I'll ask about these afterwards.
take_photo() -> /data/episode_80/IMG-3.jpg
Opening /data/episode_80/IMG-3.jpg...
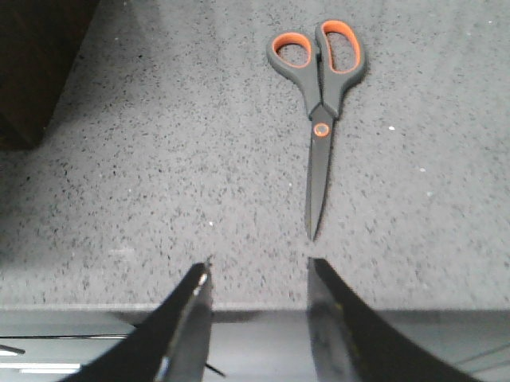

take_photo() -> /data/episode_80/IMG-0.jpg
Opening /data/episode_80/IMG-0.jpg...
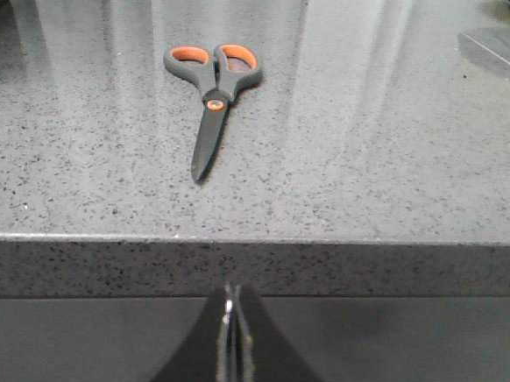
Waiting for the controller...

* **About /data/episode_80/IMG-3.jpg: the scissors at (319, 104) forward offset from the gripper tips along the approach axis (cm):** 19
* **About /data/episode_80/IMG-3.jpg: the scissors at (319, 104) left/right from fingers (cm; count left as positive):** -5
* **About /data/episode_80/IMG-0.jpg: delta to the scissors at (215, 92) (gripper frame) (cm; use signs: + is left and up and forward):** [1, 4, 21]
